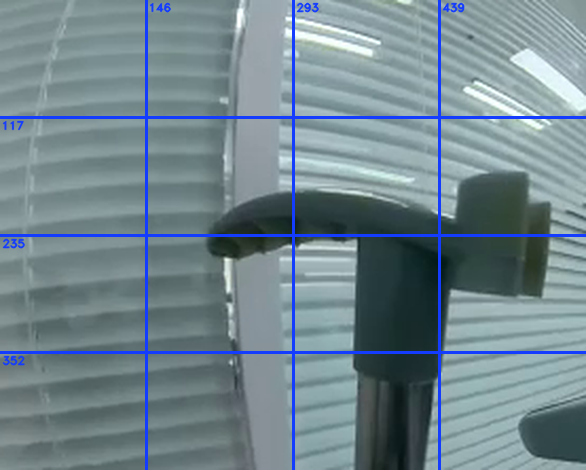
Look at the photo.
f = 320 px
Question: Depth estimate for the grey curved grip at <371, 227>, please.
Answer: 7.8 cm

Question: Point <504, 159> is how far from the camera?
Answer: 35.4 cm

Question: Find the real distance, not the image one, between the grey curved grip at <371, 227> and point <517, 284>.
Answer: 3.8 cm

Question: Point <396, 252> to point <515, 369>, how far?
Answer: 38.3 cm

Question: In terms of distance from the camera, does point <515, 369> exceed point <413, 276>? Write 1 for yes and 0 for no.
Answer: 1

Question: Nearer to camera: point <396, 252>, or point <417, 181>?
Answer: Point <396, 252>

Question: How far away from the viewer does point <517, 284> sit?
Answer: 6.3 cm

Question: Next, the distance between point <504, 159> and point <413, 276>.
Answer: 37.4 cm

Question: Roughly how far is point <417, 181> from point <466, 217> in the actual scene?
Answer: 26.2 cm

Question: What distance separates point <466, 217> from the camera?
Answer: 7.0 cm

